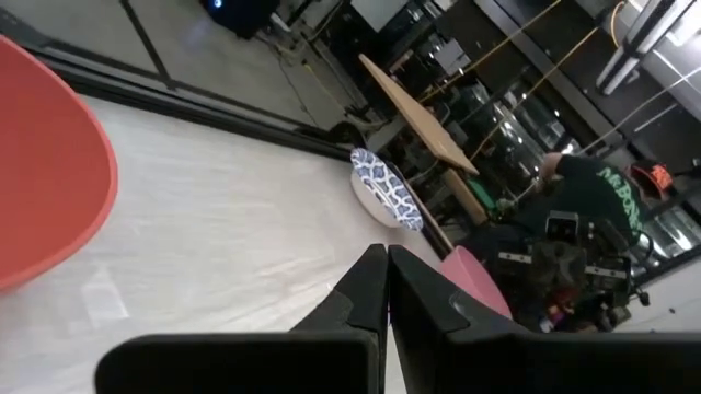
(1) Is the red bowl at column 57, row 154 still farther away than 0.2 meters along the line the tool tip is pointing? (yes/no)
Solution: no
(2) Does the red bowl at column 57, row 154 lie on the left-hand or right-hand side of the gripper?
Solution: left
